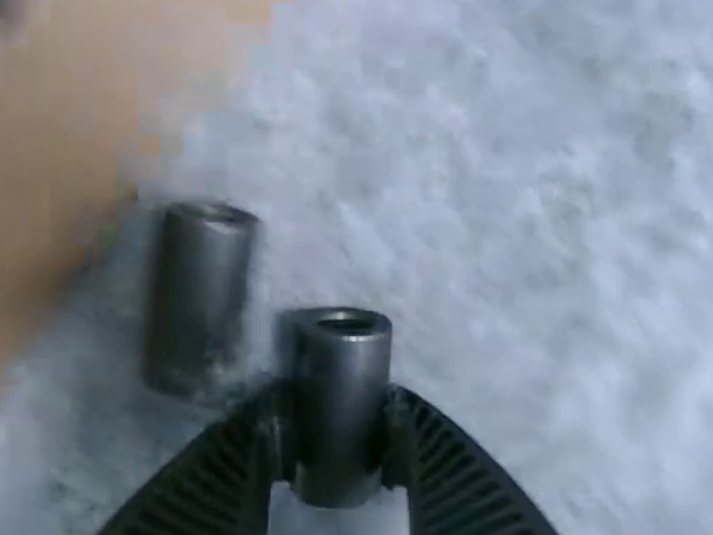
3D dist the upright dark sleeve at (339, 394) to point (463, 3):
8 cm
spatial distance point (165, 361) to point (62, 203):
4 cm
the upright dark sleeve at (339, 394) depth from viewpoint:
11 cm
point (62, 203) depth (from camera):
13 cm
